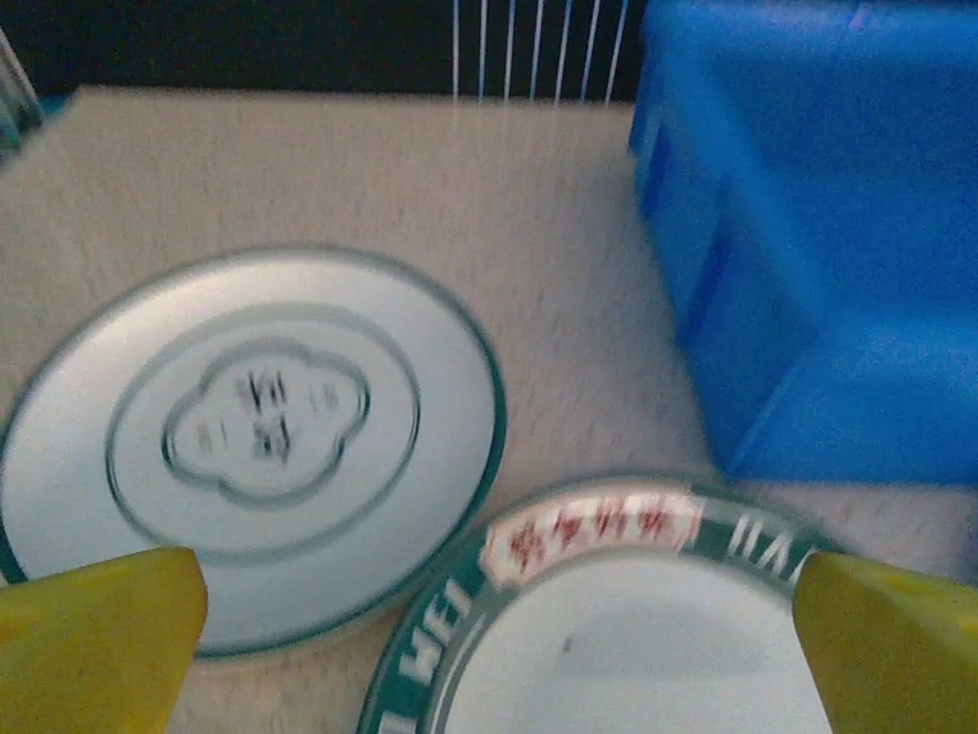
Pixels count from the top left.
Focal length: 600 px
| closer_to_gripper the white plate at 254,444 vs the green-rimmed plate at 642,627 | The green-rimmed plate |
